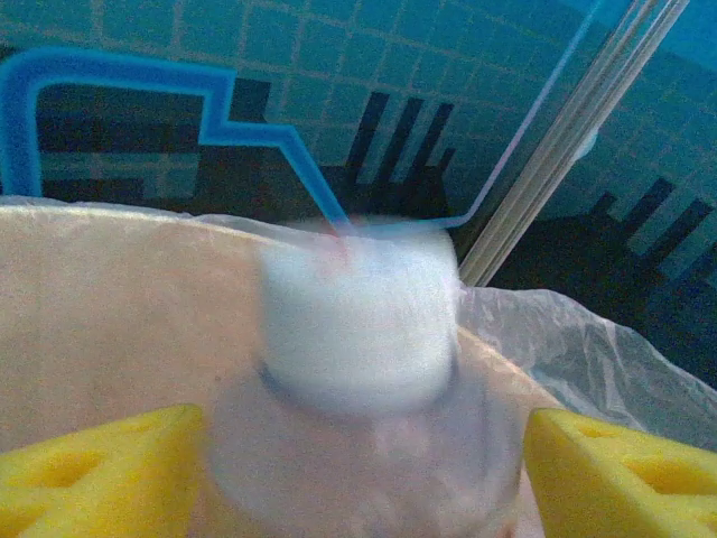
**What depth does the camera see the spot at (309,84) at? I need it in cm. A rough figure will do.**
30 centimetres

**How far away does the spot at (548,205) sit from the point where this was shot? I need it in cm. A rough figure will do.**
59 centimetres

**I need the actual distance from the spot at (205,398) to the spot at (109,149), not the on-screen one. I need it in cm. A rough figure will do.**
17 centimetres

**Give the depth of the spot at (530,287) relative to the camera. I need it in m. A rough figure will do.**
0.63 metres

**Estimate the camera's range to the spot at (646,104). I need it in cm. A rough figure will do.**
49 centimetres

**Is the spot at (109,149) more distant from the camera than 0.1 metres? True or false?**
True

